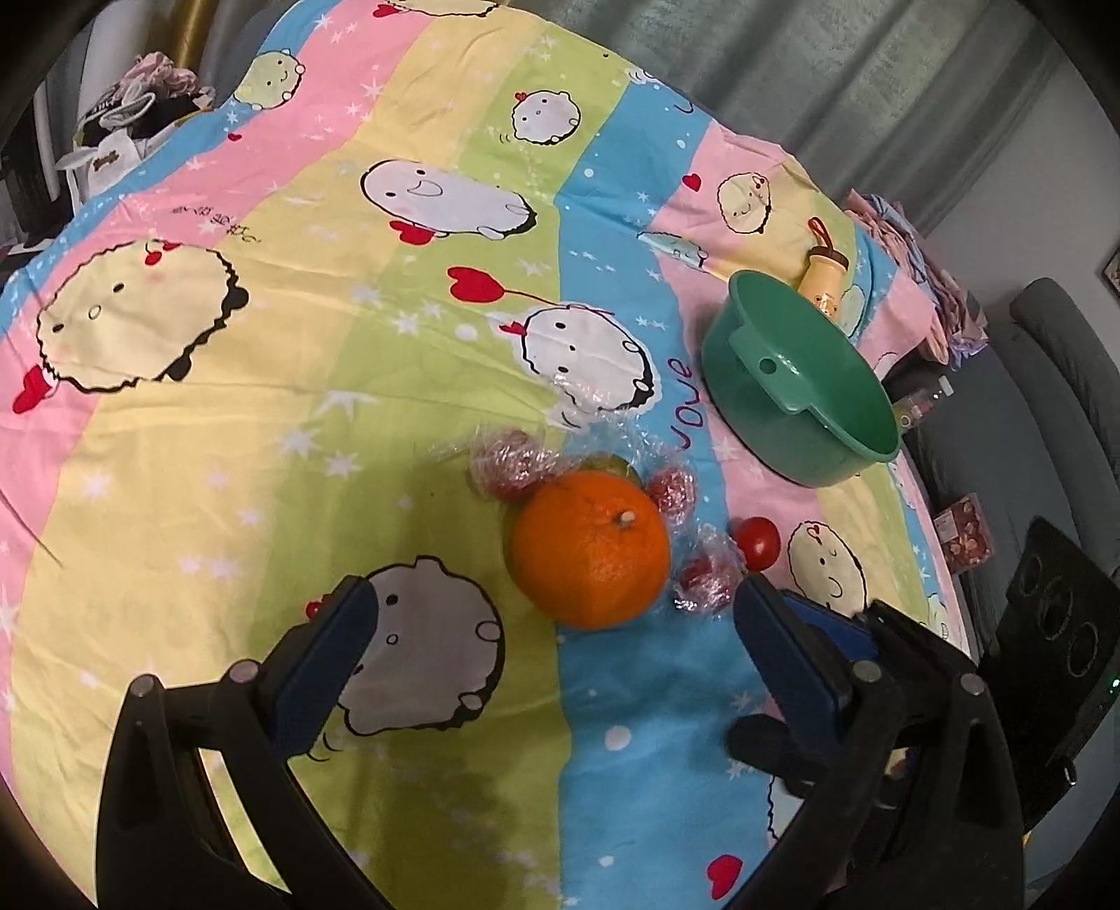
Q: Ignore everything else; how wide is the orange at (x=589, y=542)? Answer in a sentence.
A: The width across the orange at (x=589, y=542) works out to 61 mm.
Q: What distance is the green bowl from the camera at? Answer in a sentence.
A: The picture puts the green bowl at a depth of 243 mm.
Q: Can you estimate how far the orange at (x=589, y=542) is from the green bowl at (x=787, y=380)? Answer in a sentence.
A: Measured point to point, the green bowl at (x=787, y=380) and the orange at (x=589, y=542) are 183 mm apart.
